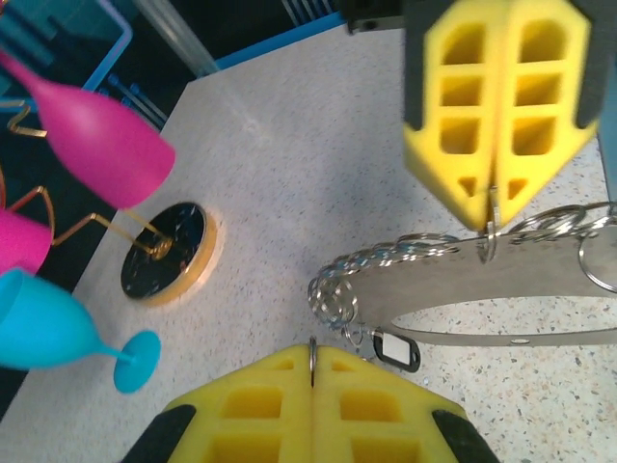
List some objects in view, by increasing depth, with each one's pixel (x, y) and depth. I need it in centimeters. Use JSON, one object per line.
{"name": "silver metal chain", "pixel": [333, 300], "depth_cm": 16.4}
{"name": "pink wine glass", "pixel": [99, 140], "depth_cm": 31.2}
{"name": "blue wine glass", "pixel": [42, 325], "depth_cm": 33.3}
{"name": "pink wine glass", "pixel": [25, 243], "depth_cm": 37.5}
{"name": "blue wire rack", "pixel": [322, 24], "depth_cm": 68.7}
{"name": "blue wire rack", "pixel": [122, 41], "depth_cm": 71.0}

